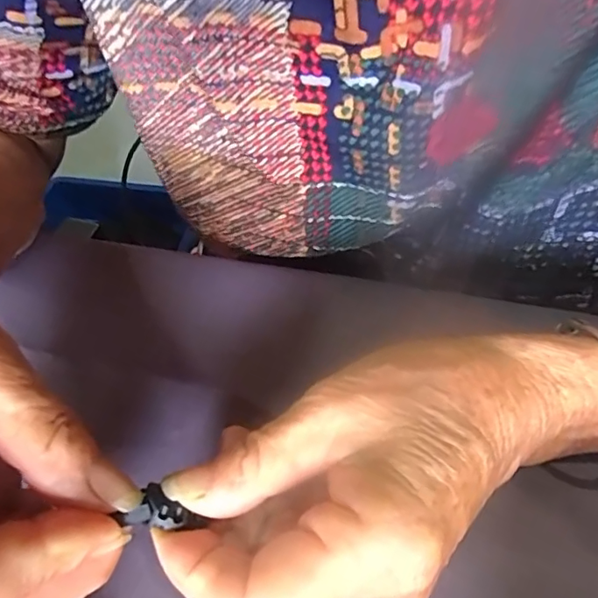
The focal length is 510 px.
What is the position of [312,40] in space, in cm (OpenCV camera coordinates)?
(0.4, -9.0, 19.8)

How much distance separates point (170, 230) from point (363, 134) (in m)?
0.546

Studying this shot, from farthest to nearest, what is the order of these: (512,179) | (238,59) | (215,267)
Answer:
(215,267), (238,59), (512,179)

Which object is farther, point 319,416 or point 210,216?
point 210,216

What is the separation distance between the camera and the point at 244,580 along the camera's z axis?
120 mm

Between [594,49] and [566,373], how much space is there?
3.85 inches

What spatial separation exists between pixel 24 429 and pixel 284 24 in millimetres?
165

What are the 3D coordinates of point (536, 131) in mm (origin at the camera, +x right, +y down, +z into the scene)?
(79, -54, 188)

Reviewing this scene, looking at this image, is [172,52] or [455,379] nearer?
[455,379]

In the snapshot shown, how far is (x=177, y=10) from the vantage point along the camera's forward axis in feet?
0.679

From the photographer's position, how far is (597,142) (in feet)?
0.615

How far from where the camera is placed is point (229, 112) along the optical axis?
0.230 m

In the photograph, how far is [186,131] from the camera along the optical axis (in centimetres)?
25.9

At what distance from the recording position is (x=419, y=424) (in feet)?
0.433

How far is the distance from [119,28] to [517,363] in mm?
203

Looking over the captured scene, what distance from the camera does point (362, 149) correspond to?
0.718 feet

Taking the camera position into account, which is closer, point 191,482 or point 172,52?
point 191,482

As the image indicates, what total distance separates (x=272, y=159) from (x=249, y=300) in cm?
6.5

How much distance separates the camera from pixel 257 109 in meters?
0.230

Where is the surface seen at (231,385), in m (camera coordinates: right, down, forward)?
(-0.029, 0.038, 0.211)

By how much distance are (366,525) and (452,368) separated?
52 millimetres

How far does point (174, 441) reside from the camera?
19.0 centimetres

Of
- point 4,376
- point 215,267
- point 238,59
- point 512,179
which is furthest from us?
point 215,267
